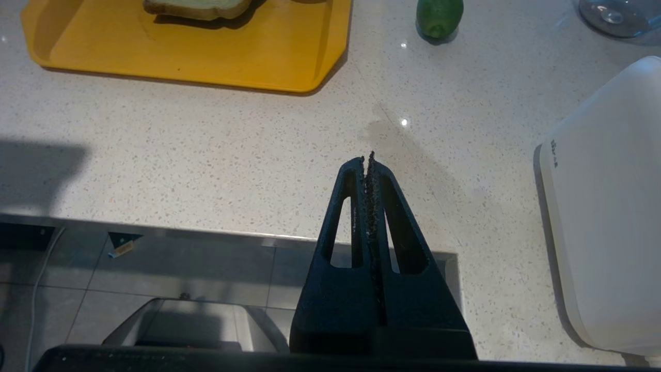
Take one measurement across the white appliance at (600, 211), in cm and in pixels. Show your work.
True size: about 23.4 cm
Opposite edges: (600, 89), (600, 348)
Size in the image = 348 - 89 = 259 px
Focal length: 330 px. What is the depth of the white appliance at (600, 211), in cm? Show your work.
Distance from the camera = focal length * true size / size in the image = 330 * 23.4 / 259 = 29.8 cm
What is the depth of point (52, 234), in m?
1.145
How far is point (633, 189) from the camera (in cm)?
26.0
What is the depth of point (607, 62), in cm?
47.1
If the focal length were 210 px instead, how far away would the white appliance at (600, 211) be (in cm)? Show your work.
Distance from the camera = focal length * true size / size in the image = 210 * 23.4 / 259 = 19.0 cm
